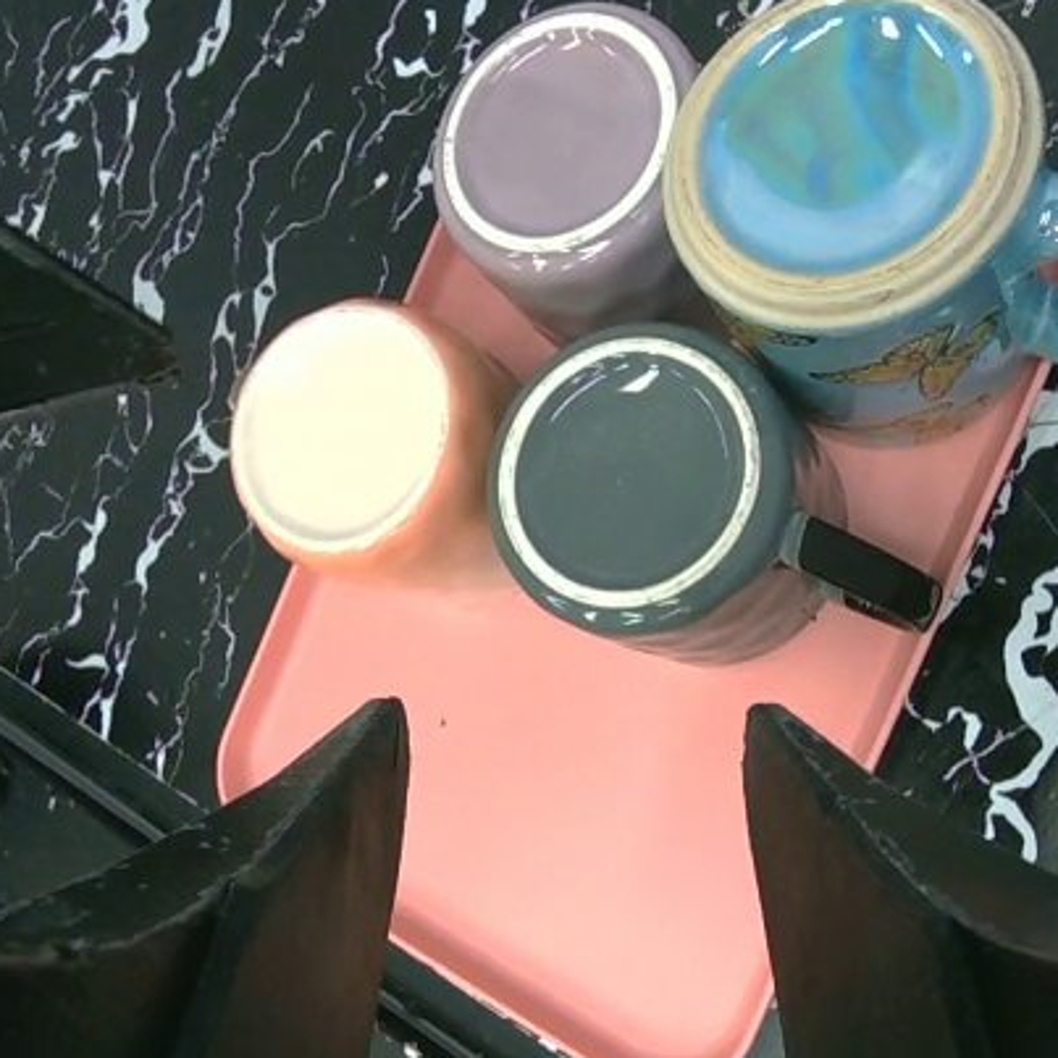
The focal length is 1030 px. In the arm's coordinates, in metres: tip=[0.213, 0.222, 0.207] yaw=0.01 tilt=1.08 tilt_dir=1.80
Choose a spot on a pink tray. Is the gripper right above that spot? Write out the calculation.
Pink tray: at (578, 880)
Going straight down, the gripper lands at: (809, 745)
Gap right in the image ≈ -0.078 m
Gap up in the image ≈ -0.043 m
Image right, in the arm's axes = (cos(yaw), sin(yaw)) = (cos(0.01), sin(0.01)) = (1.000, 0.010)
Image up, in the arm's axes = (-sin(yaw), cos(yaw)) = (-0.010, 1.000)
Move = gap right × image right + gap up × image up = -0.078 × (1.000, 0.010) + (-0.043) × (-0.010, 1.000) = (-0.078, -0.044) m
Target = tip + move = (0.213, 0.222) + (-0.078, -0.044) = (0.135, 0.178) m
Distance to move = √((-0.078)² + (-0.044)²) = 0.090 m
Lined up (within 0.02 m)? 0.090 ≥ 0.02, so no
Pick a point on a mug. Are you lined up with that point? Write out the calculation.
Mug: at (870, 211)
Going straight down, the gripper lands at: (809, 745)
Gap right in the image ≈ 0.039 m
Gap up in the image ≈ 0.110 m
Image right, in the arm's axes = (cos(yaw), sin(yaw)) = (cos(0.01), sin(0.01)) = (1.000, 0.010)
Image up, in the arm's axes = (-sin(yaw), cos(yaw)) = (-0.010, 1.000)
Move = gap right × image right + gap up × image up = 0.039 × (1.000, 0.010) + 0.110 × (-0.010, 1.000) = (0.038, 0.110) m
Target = tip + move = (0.213, 0.222) + (0.038, 0.110) = (0.251, 0.332) m
Distance to move = √(0.038² + 0.110²) = 0.116 m
Lined up (within 0.02 m)? 0.116 ≥ 0.02, so no
